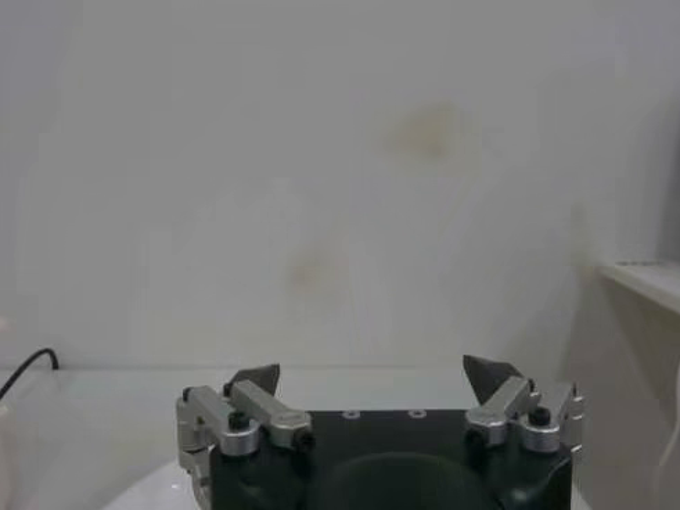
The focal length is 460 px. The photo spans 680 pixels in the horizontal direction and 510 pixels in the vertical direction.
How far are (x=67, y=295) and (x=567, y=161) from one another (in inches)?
26.97

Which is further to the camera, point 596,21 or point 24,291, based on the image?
point 24,291

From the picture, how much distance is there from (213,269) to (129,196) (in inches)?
5.51

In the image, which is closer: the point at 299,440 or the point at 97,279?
the point at 299,440

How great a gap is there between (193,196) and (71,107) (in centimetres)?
17.7

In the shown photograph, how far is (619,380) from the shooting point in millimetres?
654

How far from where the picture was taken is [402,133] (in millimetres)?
572

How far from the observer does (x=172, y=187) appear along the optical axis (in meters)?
0.586

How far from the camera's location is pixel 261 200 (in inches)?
23.25

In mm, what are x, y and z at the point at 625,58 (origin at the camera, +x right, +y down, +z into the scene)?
(353, -242, 554)

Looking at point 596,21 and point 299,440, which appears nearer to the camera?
point 299,440

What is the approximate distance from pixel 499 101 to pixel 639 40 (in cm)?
18.4

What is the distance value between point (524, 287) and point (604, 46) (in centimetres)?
31.6

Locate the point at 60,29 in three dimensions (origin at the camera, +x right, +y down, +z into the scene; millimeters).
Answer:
(-328, -264, 545)

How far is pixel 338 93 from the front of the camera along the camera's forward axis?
0.561 m

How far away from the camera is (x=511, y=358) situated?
0.644 metres

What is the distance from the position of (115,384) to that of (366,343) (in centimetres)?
33.6

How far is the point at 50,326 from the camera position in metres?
0.629

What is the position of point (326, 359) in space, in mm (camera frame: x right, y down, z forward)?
(-19, 147, 641)

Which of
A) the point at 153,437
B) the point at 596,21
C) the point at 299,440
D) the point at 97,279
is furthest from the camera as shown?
the point at 97,279

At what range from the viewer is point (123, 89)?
55.9 cm

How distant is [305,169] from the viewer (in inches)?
22.91

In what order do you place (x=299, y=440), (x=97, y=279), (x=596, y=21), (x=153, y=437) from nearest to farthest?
(x=299, y=440)
(x=153, y=437)
(x=596, y=21)
(x=97, y=279)
